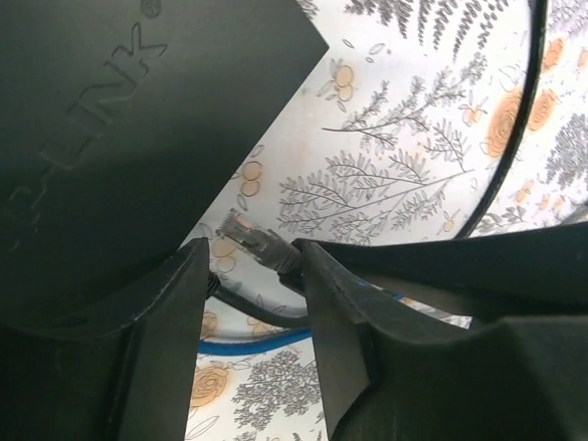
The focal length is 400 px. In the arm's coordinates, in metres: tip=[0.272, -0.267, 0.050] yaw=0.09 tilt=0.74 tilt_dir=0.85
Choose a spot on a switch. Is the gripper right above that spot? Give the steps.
Switch: at (95, 109)
Spot straight below the gripper: (246, 244)
Gap right in the picture: about -0.048 m
Gap up in the picture: about 0.057 m
Picture right, in the arm's axes = (cos(yaw), sin(yaw)) = (cos(0.09), sin(0.09)) = (0.996, 0.090)
Picture up, in the arm's axes = (-sin(yaw), cos(yaw)) = (-0.090, 0.996)
Move = gap right * picture right + gap up * picture up = -0.048 * (0.996, 0.090) + 0.057 * (-0.090, 0.996) = (-0.053, 0.052) m
Target = tip + move = (0.272, -0.267) + (-0.053, 0.052) = (0.219, -0.215) m
Length of the move = sqrt((-0.053)^2 + 0.052^2) = 0.074 m
Lined up (within 0.02 m)? 0.074 >= 0.02, so no
